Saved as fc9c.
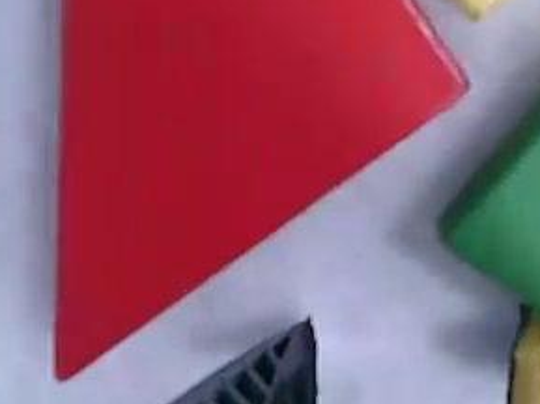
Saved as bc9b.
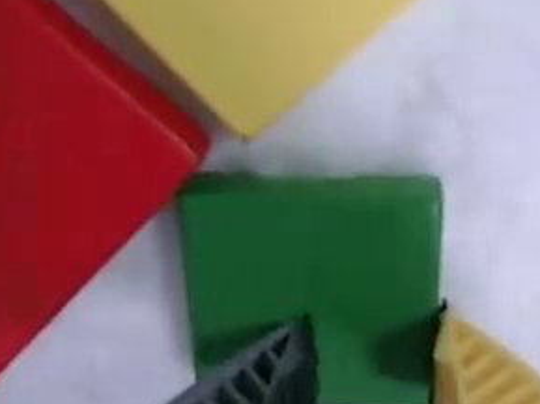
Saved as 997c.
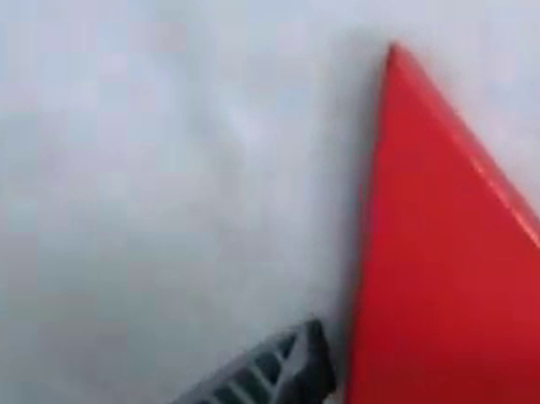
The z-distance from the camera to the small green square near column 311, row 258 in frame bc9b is 119 mm.
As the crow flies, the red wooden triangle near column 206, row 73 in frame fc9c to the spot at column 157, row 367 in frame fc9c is 48 mm.
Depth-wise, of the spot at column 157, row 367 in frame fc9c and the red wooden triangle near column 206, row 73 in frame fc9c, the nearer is the red wooden triangle near column 206, row 73 in frame fc9c.
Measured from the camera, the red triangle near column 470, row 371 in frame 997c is 112 mm away.
